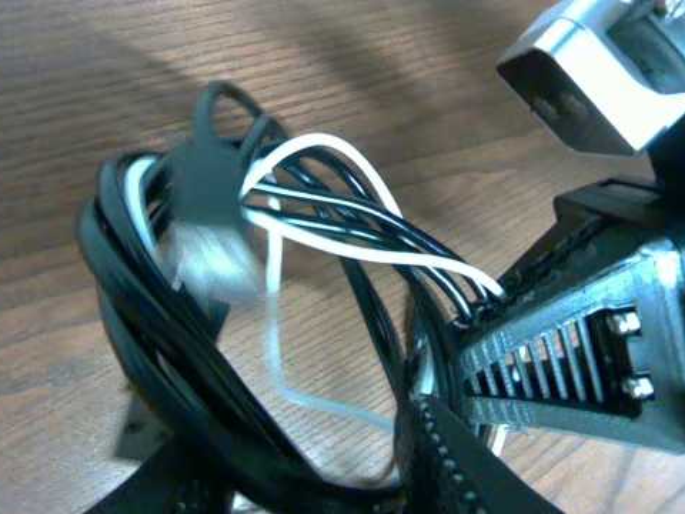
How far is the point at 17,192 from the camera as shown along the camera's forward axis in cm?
19.1

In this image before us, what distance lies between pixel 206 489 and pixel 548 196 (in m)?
0.316

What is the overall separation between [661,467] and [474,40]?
1.045ft

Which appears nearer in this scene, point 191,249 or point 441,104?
point 191,249

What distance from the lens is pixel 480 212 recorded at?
0.296 m

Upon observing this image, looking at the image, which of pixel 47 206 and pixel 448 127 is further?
pixel 448 127

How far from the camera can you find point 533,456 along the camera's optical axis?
27.6 centimetres

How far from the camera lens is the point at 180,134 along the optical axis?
0.225 m

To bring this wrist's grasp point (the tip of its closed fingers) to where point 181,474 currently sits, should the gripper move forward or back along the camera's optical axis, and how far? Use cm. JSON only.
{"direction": "back", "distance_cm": 3.3}

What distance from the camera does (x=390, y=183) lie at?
271 mm

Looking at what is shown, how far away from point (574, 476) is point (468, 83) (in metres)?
0.258

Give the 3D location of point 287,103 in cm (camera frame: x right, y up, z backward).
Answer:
(-3.0, 8.4, -25.4)

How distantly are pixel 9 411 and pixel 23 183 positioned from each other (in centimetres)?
9.4

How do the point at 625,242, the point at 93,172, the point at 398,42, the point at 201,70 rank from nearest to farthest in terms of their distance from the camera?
the point at 625,242
the point at 93,172
the point at 201,70
the point at 398,42

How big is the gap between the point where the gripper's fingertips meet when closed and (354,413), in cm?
14.7

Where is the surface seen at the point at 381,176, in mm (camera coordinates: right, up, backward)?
(22, 47, -270)

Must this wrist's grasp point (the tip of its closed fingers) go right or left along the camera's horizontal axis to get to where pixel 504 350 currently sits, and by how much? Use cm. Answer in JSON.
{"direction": "right", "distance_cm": 5.2}

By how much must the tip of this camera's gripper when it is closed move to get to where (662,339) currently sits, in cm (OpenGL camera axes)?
(9.0, 1.2, -3.1)

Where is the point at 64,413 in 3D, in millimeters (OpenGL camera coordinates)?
(-113, -64, -183)

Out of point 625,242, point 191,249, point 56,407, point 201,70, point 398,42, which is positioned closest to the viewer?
point 191,249

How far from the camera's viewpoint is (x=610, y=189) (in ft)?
0.543

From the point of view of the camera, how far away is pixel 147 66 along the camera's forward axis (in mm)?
225

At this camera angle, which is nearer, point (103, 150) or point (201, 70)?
point (103, 150)

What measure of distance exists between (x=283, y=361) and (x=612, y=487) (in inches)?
9.15

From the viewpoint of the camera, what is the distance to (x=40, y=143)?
19.8 centimetres

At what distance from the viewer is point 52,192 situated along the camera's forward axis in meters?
0.197

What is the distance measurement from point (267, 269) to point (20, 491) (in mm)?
134
